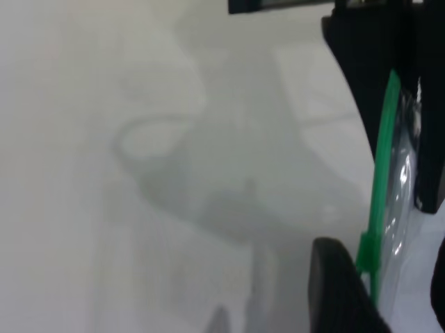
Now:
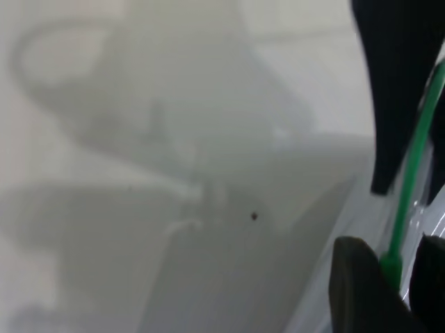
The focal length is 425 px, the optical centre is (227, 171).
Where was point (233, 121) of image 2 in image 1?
[335, 216]
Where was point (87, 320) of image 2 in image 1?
out of view
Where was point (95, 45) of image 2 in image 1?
[212, 170]
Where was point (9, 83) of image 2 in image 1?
[151, 208]
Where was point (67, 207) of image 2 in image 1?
[203, 306]
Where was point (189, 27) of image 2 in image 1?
[283, 145]
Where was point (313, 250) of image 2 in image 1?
out of view
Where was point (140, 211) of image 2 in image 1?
[265, 305]
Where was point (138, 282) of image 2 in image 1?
out of view
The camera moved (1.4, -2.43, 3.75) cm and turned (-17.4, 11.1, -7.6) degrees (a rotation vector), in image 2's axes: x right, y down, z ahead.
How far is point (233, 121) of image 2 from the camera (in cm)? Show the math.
In image 1: (335, 216)
Lens distortion: small
With the camera's turn undone = (335, 216) rotated by (17.4, -11.1, 7.6) degrees = (253, 95)
Disparity in y = 95 - 121 = -26 px
Pixels from centre = 95 - 171 = -76 px
Depth = (focal length * move down - pixels from centre * move ahead) / disparity = (425 * (-2.43) - (-76) * 3.75) / (-26) = (-1032.75 - (-285)) / (-26) = -747.75 / (-26) = 28.8 cm
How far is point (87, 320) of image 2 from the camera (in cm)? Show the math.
In image 1: out of view, so can't triangulate
Depth ~ 23.2 cm
